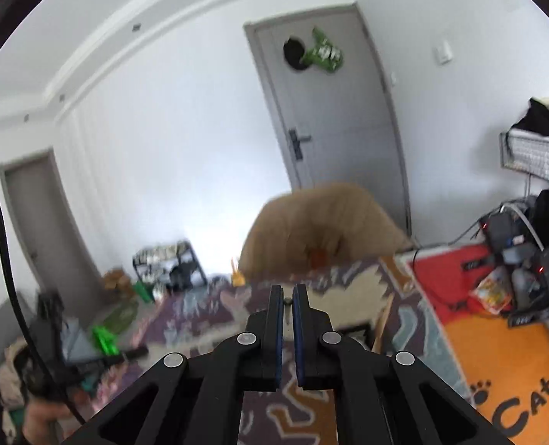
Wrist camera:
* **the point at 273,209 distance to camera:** 81.2 cm.
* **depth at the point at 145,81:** 153.2 cm.
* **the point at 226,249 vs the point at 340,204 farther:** The point at 226,249.
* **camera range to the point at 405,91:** 111.8 cm.
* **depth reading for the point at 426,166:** 117.1 cm.
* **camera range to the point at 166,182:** 185.9 cm.
